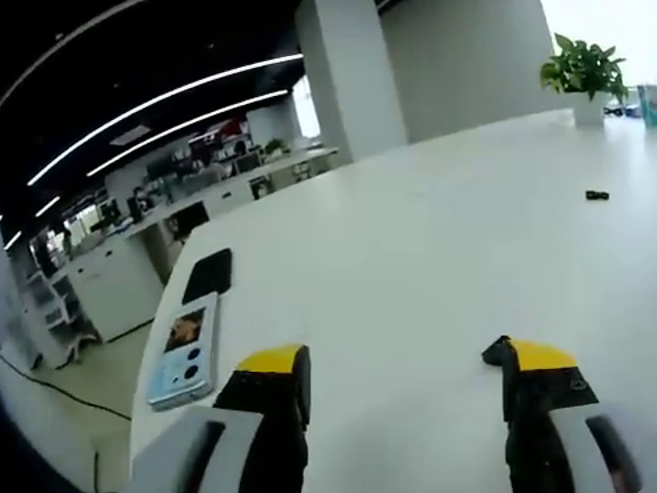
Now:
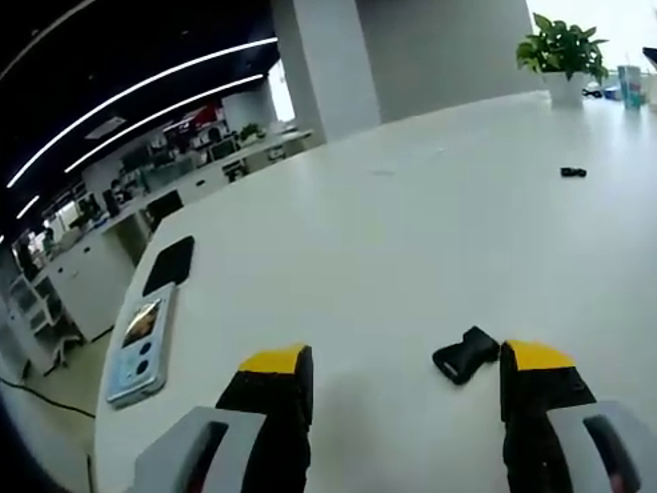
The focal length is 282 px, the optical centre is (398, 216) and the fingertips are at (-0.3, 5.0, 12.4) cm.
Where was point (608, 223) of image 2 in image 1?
[627, 241]
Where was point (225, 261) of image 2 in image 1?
[269, 275]
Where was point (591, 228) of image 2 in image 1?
[612, 246]
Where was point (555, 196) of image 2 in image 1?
[577, 216]
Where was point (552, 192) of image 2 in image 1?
[575, 212]
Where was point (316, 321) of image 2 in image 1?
[348, 331]
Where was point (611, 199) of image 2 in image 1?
[632, 219]
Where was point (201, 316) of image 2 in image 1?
[245, 325]
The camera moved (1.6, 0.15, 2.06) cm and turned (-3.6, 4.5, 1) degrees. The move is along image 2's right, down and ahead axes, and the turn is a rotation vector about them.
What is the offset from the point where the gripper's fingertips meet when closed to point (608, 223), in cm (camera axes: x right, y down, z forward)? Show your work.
Match in image 1: (627, 241)
Lens distortion: too large to triangulate
Depth ≈ 18.5 cm
Right of the camera ≈ 17.2 cm
Down from the camera ≈ 0.6 cm
Offset = (right, down, depth) - fingertips = (17.2, 0.6, 18.5) - (-0.3, 5.0, 12.4) = (17.5, -4.4, 6.1) cm
Is that point where the fingertips would close? no
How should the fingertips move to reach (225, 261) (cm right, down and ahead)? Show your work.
Match in image 1: (269, 275)
Lens distortion: too large to triangulate
Depth ≈ 26.5 cm
Right of the camera ≈ -18.9 cm
Down from the camera ≈ 5.0 cm
Offset = (right, down, depth) - fingertips = (-18.9, 5.0, 26.5) - (-0.3, 5.0, 12.4) = (-18.6, 0.0, 14.1) cm
Is that point where the fingertips would close? no
